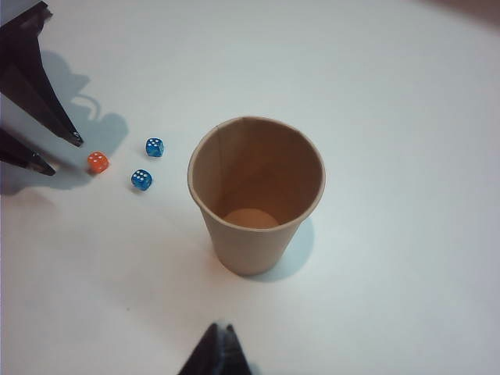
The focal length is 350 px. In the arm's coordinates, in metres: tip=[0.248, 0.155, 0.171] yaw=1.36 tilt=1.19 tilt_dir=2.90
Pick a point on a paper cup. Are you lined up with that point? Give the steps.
Paper cup: pixel (255, 200)
Where the gripper would land, going straight down: below the picture
Gap right in the picture ≈ 0.016 m
Gap up in the picture ≈ 0.128 m
Picture right, in the arm's axes = (cos(yaw), sin(yaw)) = (cos(1.36), sin(1.36)) = (0.209, 0.978)
Picture up, in the arm's axes = (-sin(yaw), cos(yaw)) = (-0.978, 0.209)
Move = gap right * picture right + gap up * picture up = 0.016 * (0.209, 0.978) + 0.128 * (-0.978, 0.209) = (-0.122, 0.042) m
Target = tip + move = (0.248, 0.155) + (-0.122, 0.042) = (0.126, 0.197) m
Distance to move = sqrt((-0.122)^2 + 0.042^2) = 0.129 m
Lined up (within 0.02 m)? 0.129 >= 0.02, so no
